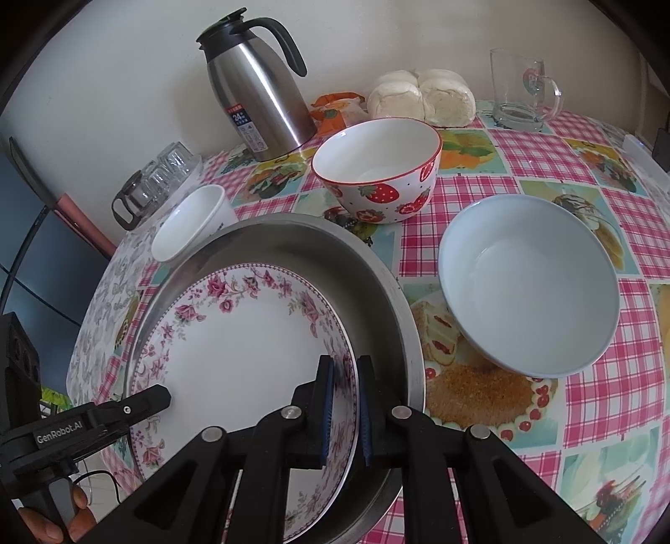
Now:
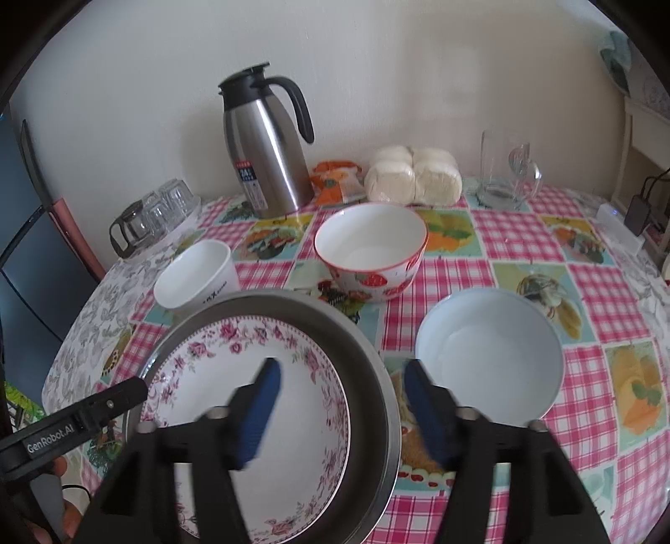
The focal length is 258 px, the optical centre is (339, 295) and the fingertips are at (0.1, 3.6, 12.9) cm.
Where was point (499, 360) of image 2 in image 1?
[542, 283]
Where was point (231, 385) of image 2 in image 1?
[225, 350]
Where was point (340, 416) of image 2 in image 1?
[346, 377]
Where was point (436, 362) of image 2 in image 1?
[467, 284]
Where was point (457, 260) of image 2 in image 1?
[479, 177]
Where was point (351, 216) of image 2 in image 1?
[353, 134]
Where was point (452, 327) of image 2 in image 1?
[483, 243]
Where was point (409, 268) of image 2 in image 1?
[424, 178]
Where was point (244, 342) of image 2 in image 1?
[234, 297]
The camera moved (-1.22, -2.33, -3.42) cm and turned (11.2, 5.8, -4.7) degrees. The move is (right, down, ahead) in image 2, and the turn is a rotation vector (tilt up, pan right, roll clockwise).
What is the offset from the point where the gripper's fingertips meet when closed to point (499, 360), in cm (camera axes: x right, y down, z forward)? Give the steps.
Match in image 1: (542, 283)
Lens distortion: too large to triangulate
Depth by eye ≈ 17.0 cm
Right of the camera ≈ 12.5 cm
Down from the camera ≈ 5.2 cm
Offset = (right, down, depth) - fingertips = (12.5, 5.2, 17.0) - (0.1, 3.6, 12.9) = (12.4, 1.6, 4.1) cm
If I closed now, would that point be between the fingertips? no
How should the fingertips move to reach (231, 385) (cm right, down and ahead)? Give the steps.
Match in image 1: (225, 350)
Lens distortion: too large to triangulate
Depth by eye ≈ 19.8 cm
Right of the camera ≈ -9.3 cm
Down from the camera ≈ 7.7 cm
Offset = (right, down, depth) - fingertips = (-9.3, 7.7, 19.8) - (0.1, 3.6, 12.9) = (-9.4, 4.1, 6.9) cm
If I closed now, would that point be between the fingertips? no
